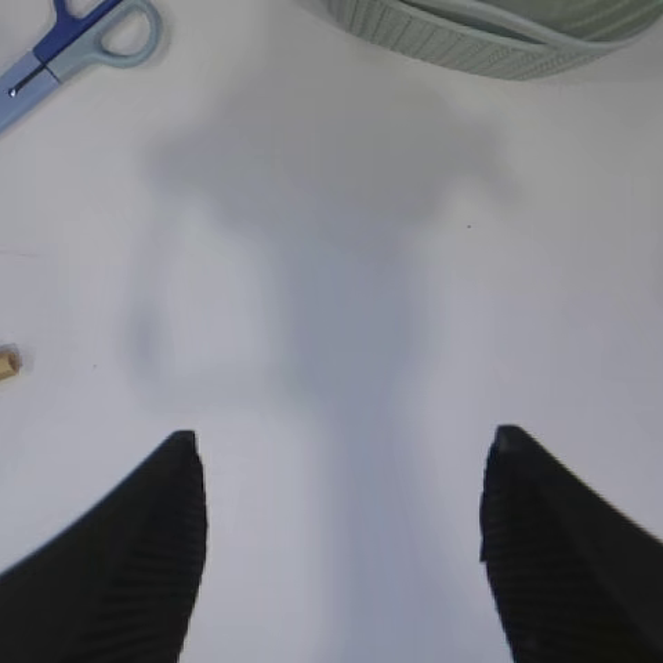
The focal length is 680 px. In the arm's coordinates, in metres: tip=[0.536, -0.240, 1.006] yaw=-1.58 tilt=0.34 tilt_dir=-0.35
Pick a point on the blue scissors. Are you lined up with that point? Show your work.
Blue scissors: at (73, 47)
Spot straight below the gripper: (281, 312)
Offset right in the picture ≈ -0.092 m
Offset up in the picture ≈ 0.123 m
Picture right, in the arm's axes = (cos(yaw), sin(yaw)) = (cos(-1.58), sin(-1.58)) = (-0.009, -1.000)
Picture up, in the arm's axes = (-sin(yaw), cos(yaw)) = (1.000, -0.009)
Move = offset right · picture right + offset up · picture up = -0.092 · (-0.009, -1.000) + 0.123 · (1.000, -0.009) = (0.124, 0.091) m
New position = tip + move = (0.536, -0.240) + (0.124, 0.091) = (0.660, -0.149) m
Length of the move = √(0.124² + 0.091²) = 0.154 m
Lined up (within 0.02 m)? 0.154 ≥ 0.02, so no
